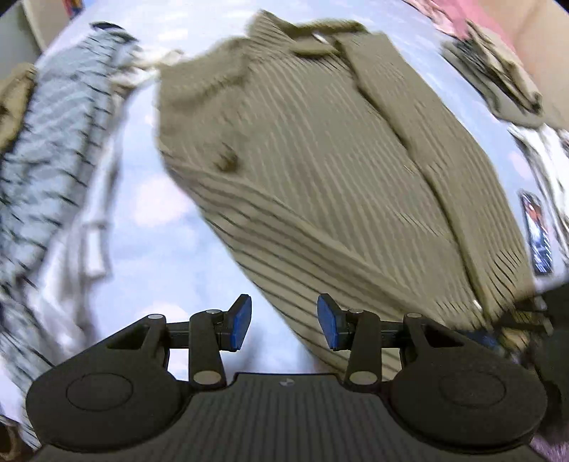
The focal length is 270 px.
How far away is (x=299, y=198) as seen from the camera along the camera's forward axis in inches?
10.68

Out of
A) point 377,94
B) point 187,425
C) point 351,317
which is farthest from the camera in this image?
point 377,94

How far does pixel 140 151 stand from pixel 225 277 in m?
0.193

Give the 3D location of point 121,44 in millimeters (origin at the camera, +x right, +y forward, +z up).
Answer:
(-268, 279, 306)

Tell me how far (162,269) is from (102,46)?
0.352 metres

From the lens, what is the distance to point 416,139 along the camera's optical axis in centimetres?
31.0

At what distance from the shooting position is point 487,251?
275 mm

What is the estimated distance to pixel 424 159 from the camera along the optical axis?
0.301 metres

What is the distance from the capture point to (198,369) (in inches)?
2.46

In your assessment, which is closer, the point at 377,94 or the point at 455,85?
the point at 377,94

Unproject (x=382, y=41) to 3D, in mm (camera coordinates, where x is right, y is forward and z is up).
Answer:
(195, 412, 395)

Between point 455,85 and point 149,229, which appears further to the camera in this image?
point 455,85

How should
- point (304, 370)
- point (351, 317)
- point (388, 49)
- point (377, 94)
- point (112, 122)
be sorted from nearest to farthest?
point (351, 317) < point (304, 370) < point (112, 122) < point (377, 94) < point (388, 49)

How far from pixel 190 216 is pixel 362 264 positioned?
0.584ft

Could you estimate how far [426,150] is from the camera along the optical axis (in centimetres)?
30.6

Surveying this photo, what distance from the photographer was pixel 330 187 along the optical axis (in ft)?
0.888

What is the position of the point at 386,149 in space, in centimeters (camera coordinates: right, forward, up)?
(12.1, 29.8, 10.4)

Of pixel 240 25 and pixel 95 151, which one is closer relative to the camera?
pixel 95 151

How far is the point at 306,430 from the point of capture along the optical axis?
0.043 m

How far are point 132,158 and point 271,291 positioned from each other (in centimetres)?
23.1

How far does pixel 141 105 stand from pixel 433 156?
0.415 meters

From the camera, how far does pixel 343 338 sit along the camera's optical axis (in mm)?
97

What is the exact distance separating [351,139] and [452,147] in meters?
0.170
